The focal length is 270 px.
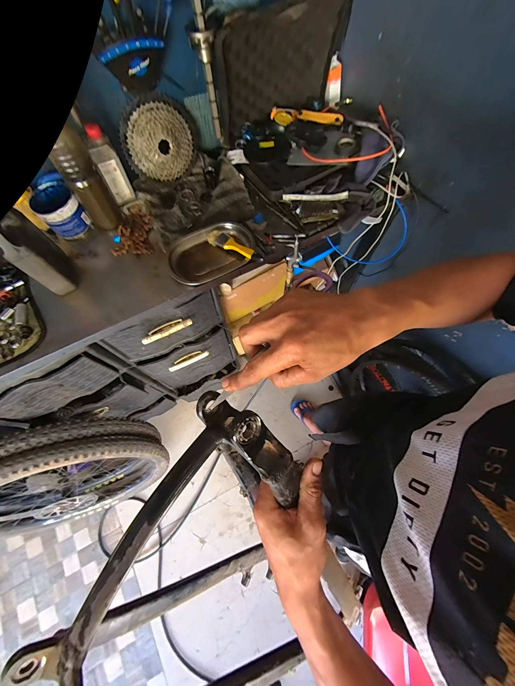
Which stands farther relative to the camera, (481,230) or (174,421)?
(174,421)

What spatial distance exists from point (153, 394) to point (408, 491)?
3.458ft

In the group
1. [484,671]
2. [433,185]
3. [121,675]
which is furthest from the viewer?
[121,675]

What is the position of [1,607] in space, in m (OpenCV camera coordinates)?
(-1.039, 1.074, 1.090)

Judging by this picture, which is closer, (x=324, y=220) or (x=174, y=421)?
(x=324, y=220)

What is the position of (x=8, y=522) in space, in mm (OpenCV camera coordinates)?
(-898, 649, 969)

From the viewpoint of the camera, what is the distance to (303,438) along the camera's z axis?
4.222ft

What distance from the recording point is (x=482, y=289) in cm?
30.7

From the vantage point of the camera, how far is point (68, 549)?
46.15 inches

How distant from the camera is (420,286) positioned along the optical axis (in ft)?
0.949

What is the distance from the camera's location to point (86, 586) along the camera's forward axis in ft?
3.698

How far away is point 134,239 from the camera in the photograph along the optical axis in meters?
0.702

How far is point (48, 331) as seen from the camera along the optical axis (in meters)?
0.621

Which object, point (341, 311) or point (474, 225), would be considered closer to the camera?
point (341, 311)

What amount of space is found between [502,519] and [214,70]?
0.896m

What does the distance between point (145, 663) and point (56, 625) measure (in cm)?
39.0

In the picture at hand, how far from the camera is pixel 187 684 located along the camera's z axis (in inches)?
39.64

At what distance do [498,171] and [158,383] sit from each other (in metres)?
1.192

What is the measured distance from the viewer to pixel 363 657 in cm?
26.6

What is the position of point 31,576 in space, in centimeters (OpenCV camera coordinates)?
(-95.3, 98.4, 113.2)

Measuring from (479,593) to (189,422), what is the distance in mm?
1288

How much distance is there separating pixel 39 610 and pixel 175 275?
1493 millimetres

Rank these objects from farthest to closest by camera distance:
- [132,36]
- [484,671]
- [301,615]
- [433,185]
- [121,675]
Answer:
[121,675] > [433,185] > [132,36] > [301,615] > [484,671]
